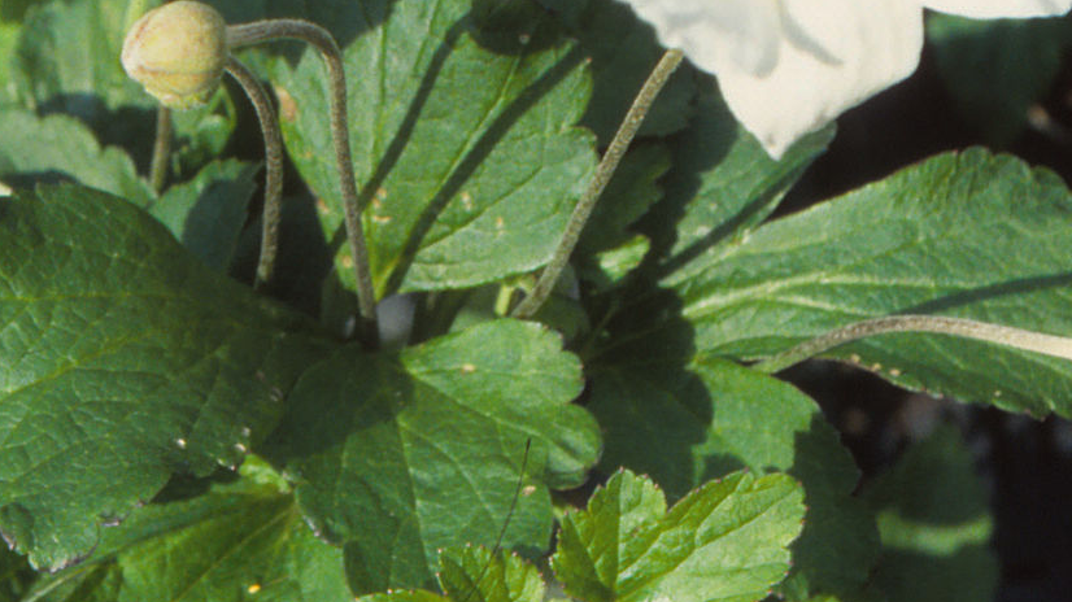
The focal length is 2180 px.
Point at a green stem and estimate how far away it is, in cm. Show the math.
Pixel: (339, 142)
Opposite edges: (290, 20), (373, 337)
Size in the image = √((373 − 290)² + (337 − 20)²) = 328 px
True size ≈ 4.5 cm
Distance from the camera = focal length × true size / size in the image = 2180 × 4.5 / 328 = 29.9 cm
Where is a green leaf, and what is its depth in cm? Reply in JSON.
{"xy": [38, 376], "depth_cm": 28.7}
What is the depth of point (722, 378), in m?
0.317
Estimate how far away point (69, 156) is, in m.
0.333
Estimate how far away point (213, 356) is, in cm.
30.0
